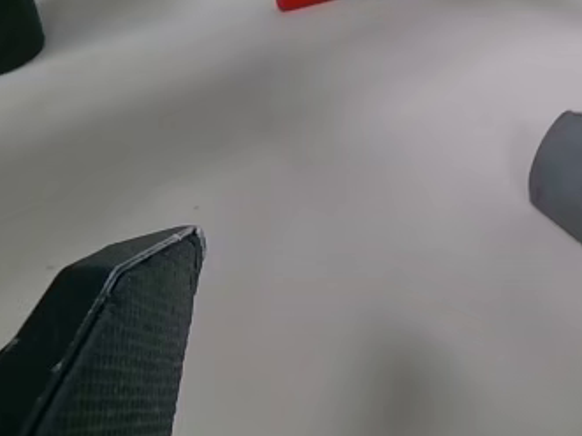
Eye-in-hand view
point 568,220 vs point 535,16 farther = point 535,16
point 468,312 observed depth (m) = 0.20
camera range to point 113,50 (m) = 0.35
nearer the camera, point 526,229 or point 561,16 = point 526,229
